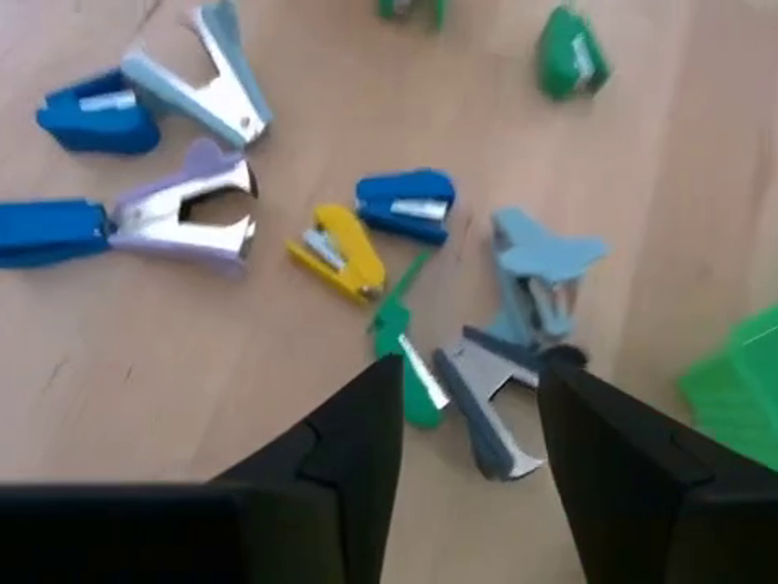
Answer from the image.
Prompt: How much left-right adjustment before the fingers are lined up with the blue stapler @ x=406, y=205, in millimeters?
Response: 20 mm left.

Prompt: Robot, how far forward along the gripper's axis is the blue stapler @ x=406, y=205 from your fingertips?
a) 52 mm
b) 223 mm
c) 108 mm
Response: c

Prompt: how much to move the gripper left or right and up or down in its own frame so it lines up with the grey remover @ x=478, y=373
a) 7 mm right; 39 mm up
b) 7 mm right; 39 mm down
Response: b

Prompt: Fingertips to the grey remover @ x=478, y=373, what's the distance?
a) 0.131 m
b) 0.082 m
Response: b

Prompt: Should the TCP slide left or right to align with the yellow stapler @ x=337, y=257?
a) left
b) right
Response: a

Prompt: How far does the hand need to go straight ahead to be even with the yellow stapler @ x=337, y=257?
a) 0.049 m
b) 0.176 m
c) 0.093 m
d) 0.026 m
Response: c

